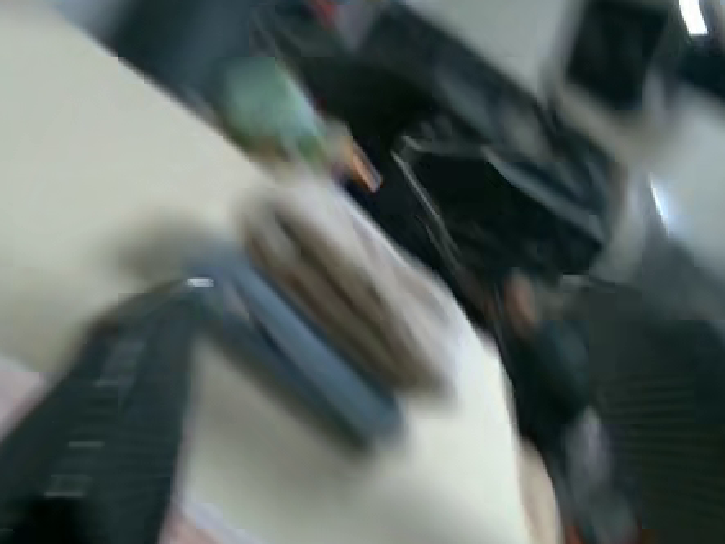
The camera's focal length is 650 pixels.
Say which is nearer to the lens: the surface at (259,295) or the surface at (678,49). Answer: The surface at (678,49).
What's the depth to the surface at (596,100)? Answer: ~19.0 centimetres.
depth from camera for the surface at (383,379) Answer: ~37.6 centimetres.
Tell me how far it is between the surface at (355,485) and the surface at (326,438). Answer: ~3.2 centimetres.
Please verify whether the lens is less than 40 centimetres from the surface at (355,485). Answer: Yes.
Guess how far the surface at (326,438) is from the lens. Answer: ~35.8 centimetres.
